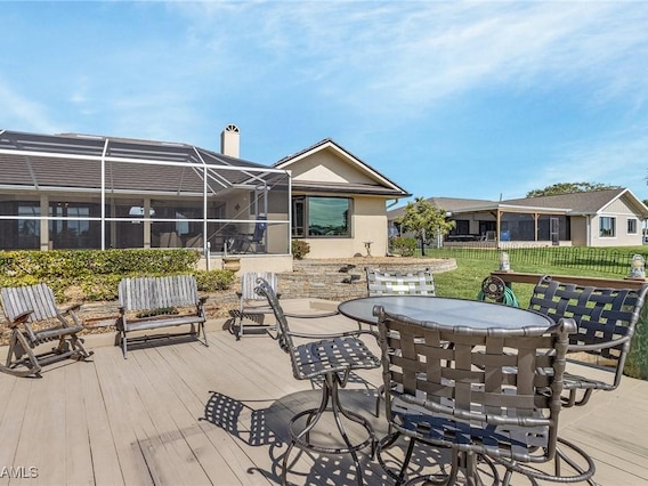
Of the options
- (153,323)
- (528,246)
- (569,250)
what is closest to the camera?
(153,323)

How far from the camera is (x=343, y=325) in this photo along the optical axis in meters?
5.98

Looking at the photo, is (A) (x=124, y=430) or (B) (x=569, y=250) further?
(B) (x=569, y=250)

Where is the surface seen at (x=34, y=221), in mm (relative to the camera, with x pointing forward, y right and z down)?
(10443, -8254, -601)

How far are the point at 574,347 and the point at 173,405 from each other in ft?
9.72

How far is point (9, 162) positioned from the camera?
407 inches

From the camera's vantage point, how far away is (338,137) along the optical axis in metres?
16.4

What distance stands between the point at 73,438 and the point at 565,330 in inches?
121

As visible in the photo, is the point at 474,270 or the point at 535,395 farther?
the point at 474,270

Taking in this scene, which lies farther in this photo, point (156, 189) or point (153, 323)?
point (156, 189)

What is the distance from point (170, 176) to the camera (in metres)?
12.6

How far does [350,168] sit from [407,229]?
171 inches

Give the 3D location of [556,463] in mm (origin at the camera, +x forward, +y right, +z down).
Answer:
(2014, 1276, 1214)

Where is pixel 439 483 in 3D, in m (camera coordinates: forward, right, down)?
(1.90, 0.60, 1.24)

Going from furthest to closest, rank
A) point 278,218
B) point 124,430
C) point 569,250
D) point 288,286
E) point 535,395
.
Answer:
point 569,250
point 278,218
point 288,286
point 124,430
point 535,395

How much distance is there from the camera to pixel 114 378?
375 cm

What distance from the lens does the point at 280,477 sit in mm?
2113

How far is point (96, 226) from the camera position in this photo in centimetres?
1078

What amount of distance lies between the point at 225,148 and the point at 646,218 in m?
33.9

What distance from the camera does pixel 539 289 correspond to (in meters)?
3.00

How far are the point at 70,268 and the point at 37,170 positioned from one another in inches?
235

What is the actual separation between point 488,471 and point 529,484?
0.74 feet

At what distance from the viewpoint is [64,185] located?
11966mm
